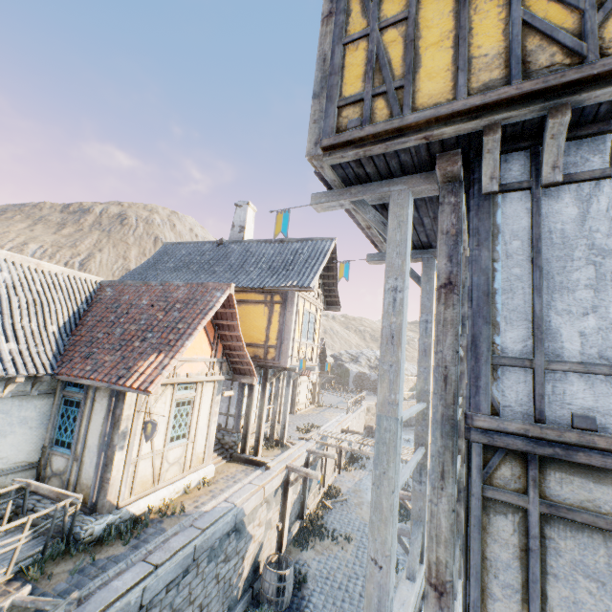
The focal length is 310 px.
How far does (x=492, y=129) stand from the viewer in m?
2.99

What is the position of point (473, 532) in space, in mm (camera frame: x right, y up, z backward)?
(1531, -2063, -2791)

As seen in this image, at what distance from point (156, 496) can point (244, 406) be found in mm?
5128

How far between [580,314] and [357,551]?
14.2 meters

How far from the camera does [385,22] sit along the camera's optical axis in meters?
3.63

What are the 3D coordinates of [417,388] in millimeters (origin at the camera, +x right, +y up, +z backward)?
(2177, -1617, -5980)

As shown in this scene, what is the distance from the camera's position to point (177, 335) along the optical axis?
26.2 ft

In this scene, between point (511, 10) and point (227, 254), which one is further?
point (227, 254)

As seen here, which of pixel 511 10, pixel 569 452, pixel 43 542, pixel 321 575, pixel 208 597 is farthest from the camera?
pixel 321 575

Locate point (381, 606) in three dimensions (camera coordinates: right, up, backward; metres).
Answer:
(0.79, -3.17, -3.23)

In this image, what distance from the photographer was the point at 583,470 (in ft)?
8.37

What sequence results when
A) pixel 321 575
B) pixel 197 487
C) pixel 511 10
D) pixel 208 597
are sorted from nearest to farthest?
pixel 511 10
pixel 208 597
pixel 197 487
pixel 321 575

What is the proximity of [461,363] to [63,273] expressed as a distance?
11.8 meters

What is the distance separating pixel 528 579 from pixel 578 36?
466 centimetres

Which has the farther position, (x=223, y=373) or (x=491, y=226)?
(x=223, y=373)

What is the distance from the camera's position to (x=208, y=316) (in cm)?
839

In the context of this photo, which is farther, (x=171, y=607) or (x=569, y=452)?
(x=171, y=607)

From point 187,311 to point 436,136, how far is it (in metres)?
7.58

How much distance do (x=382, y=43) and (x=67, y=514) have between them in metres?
9.76

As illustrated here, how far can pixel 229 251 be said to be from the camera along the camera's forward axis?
1552cm

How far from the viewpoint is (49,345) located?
8102mm

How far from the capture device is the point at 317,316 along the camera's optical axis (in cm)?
1538

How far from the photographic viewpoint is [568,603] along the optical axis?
96.4 inches
